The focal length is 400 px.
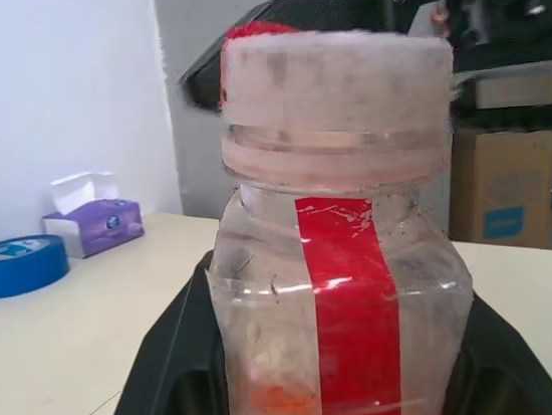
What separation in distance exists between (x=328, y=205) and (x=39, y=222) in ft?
2.288

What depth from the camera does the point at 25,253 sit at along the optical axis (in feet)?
1.663

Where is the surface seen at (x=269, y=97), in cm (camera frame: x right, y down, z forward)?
(-0.1, -1.6, 5.8)

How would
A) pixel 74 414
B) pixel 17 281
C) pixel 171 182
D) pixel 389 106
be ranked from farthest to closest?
pixel 171 182 > pixel 17 281 > pixel 74 414 > pixel 389 106

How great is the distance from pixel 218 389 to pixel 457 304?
0.039 m

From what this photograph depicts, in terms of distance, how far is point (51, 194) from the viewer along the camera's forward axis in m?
0.618

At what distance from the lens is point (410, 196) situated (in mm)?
65

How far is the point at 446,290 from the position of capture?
2.33 inches

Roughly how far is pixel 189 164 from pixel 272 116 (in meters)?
0.837

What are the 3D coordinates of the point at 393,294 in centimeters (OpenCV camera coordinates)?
(1.7, 1.3, 5.7)

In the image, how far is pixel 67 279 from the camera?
1.753 feet

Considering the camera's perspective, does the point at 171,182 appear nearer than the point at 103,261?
No

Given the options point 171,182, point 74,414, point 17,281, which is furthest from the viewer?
point 171,182

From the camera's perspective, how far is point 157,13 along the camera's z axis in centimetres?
80.8

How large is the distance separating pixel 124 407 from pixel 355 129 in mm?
52

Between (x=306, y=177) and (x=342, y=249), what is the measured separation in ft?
0.041

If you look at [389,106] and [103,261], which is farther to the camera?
[103,261]

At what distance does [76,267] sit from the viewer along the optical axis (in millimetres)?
573

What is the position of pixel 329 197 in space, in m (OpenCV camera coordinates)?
(0.008, -0.002, 0.061)

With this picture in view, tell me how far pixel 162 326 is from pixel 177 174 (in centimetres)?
85.2

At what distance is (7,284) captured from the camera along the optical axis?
0.489 metres

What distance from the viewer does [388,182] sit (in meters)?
0.061
